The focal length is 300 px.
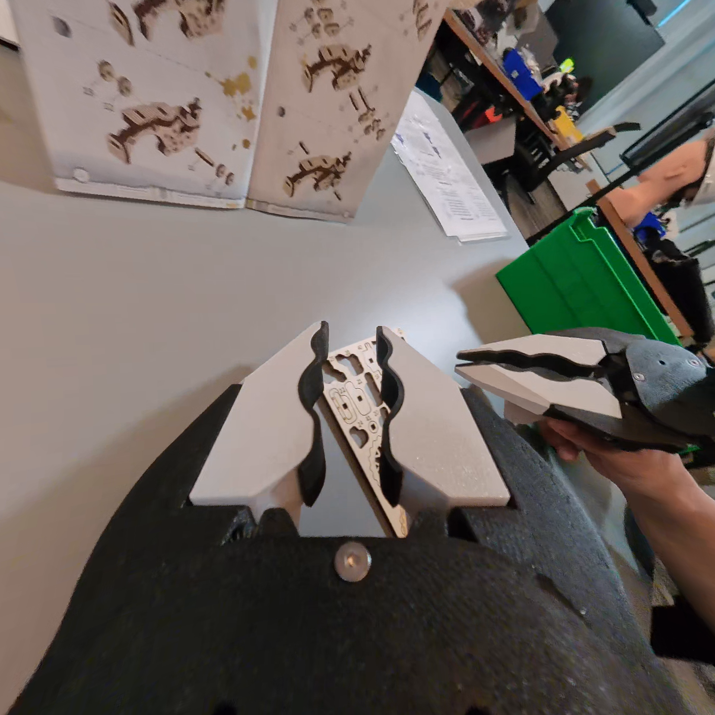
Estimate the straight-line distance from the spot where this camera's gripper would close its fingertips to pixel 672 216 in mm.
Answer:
2743

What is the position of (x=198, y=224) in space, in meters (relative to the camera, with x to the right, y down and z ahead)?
(-0.086, -0.072, 0.163)

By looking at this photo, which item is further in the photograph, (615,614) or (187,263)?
(187,263)

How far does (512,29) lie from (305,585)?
10.184 ft

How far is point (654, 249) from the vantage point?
4.168 feet

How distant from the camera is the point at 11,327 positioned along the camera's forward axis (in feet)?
0.338

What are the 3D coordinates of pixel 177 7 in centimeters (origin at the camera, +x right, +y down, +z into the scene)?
(-6.8, -13.3, 11.4)

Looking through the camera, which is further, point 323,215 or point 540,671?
point 323,215

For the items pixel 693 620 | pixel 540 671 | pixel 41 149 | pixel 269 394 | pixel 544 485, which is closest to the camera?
pixel 540 671

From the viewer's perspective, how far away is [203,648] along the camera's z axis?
0.135 feet

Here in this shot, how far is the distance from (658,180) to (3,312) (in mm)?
1843

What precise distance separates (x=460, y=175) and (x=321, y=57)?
0.391 m

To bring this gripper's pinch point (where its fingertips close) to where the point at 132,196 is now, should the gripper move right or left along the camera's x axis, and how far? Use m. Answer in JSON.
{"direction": "left", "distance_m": 0.108}

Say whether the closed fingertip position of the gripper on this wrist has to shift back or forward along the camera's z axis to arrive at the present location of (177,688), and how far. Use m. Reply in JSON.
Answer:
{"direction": "back", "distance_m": 0.115}

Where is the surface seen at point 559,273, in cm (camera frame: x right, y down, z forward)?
(23.2, -9.7, 34.5)

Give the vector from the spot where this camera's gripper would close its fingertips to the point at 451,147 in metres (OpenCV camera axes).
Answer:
(0.159, -0.339, 0.352)

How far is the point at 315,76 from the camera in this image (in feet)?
0.514

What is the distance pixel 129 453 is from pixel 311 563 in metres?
0.095

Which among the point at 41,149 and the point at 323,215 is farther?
the point at 323,215

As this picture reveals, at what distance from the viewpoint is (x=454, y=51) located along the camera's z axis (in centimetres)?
169.7

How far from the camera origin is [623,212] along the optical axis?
4.165ft

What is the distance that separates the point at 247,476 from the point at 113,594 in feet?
0.088

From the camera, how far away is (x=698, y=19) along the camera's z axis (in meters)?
4.122

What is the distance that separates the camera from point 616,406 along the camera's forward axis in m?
0.192

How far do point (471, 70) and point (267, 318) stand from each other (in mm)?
2591

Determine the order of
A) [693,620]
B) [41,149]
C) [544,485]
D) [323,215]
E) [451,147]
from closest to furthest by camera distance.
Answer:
[544,485], [41,149], [323,215], [693,620], [451,147]

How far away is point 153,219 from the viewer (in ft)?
0.487
